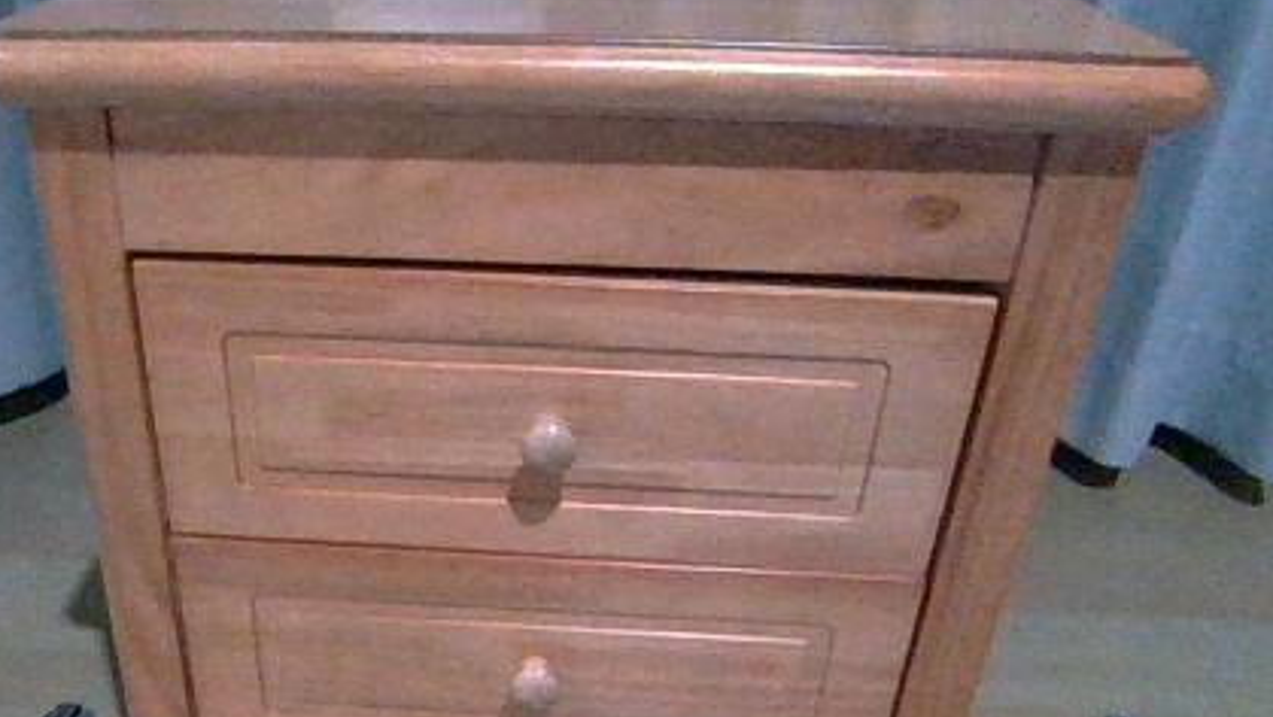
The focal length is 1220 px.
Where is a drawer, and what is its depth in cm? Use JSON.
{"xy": [375, 408], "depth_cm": 50.9}
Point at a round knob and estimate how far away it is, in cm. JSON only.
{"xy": [551, 442], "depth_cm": 50.8}
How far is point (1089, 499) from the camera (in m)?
1.10
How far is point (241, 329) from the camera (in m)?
0.49
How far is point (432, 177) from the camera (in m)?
0.45
